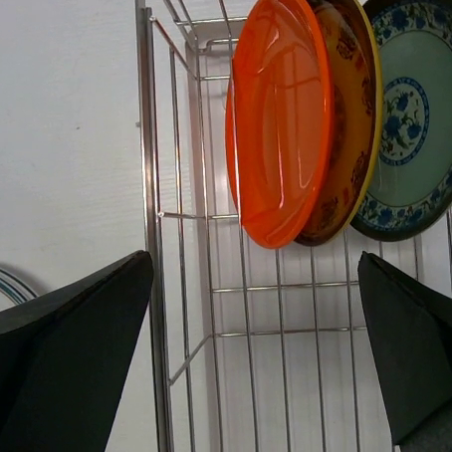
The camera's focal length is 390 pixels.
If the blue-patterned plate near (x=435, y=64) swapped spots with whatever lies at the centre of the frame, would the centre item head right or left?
right
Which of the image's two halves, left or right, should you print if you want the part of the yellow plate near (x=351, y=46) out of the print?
left
